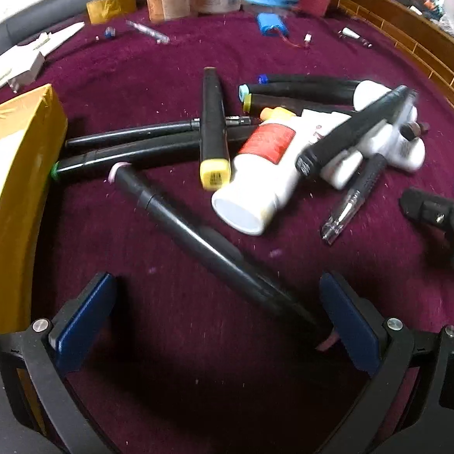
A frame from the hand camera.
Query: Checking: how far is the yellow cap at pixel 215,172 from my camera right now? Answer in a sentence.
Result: From the lens, the yellow cap at pixel 215,172 is about 10.6 cm away.
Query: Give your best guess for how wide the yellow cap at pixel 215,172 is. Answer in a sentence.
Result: The width across the yellow cap at pixel 215,172 works out to 1.4 cm.
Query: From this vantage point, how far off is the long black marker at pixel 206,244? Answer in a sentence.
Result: The long black marker at pixel 206,244 has a depth from the camera of 10.8 cm.
